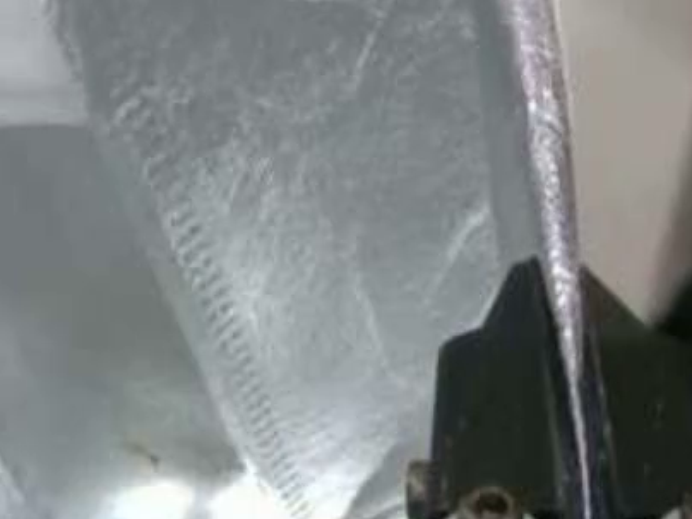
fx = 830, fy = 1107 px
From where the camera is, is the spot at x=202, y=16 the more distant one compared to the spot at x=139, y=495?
no
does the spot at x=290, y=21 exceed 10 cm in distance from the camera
yes
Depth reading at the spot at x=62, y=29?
About 21.6 cm.
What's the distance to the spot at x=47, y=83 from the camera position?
The depth is 22.1 cm.
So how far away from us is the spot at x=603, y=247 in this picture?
107.4 cm or so.
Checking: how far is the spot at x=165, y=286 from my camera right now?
The spot at x=165, y=286 sits about 23.5 cm away.
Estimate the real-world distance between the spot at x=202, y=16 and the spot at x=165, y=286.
The distance is about 5.7 cm.
